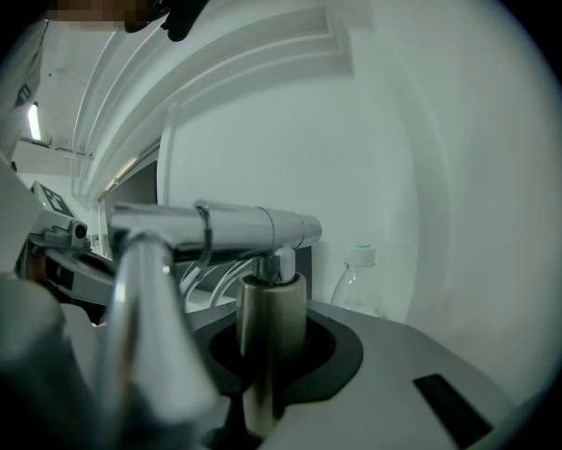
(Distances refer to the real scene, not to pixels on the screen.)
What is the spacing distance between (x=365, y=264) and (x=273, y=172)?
0.389 meters

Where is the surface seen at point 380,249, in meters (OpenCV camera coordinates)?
(0.291, 0.072, 0.362)

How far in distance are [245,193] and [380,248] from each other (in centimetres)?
45.9

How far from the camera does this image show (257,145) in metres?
0.448

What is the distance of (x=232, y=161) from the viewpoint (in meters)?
0.474

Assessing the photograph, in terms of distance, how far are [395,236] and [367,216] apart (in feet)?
0.316

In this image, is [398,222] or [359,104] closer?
[398,222]

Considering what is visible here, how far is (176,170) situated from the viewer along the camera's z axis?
55.9 cm

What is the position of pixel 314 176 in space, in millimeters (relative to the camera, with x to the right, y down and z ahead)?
(102, -147, 407)

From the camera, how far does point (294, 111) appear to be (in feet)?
1.349

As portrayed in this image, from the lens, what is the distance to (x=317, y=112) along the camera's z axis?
0.394 meters

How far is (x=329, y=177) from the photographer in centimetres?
39.6

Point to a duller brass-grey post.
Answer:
(269,313)

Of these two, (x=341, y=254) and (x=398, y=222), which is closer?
(x=398, y=222)

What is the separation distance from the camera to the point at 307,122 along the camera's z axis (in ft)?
1.322

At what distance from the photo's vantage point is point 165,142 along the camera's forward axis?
1.833ft

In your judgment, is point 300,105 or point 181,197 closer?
point 300,105

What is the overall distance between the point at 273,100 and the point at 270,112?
0.055 meters
